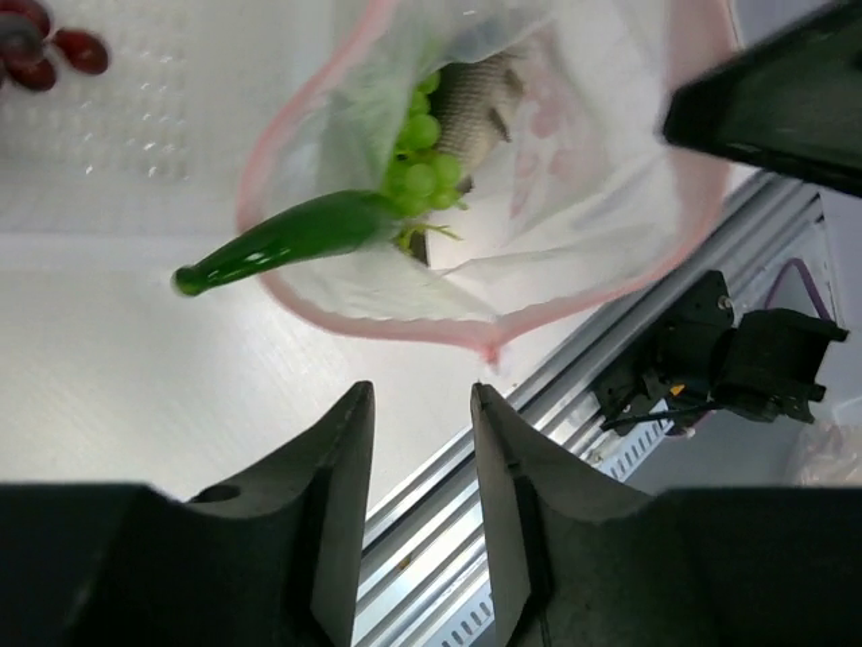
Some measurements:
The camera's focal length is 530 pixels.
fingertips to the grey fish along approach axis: 25.7 cm
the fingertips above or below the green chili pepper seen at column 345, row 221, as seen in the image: below
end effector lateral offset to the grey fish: 2.9 cm right
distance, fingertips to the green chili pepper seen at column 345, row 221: 9.9 cm
